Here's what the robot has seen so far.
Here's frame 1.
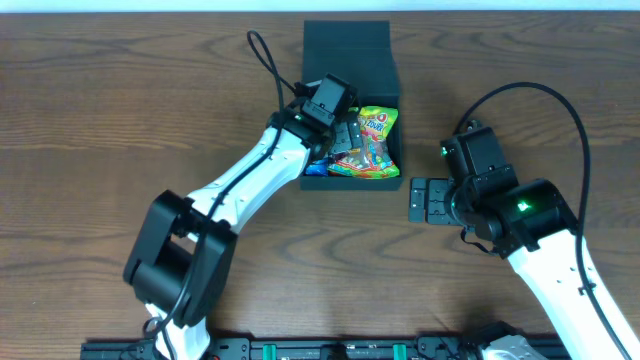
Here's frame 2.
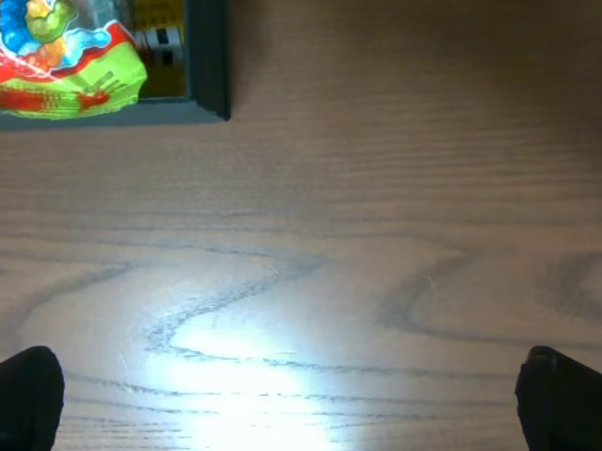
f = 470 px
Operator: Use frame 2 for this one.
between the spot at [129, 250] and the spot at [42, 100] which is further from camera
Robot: spot at [129, 250]
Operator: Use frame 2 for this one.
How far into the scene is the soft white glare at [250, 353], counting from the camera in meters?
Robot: 0.280
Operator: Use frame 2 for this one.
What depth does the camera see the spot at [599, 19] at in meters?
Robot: 0.256
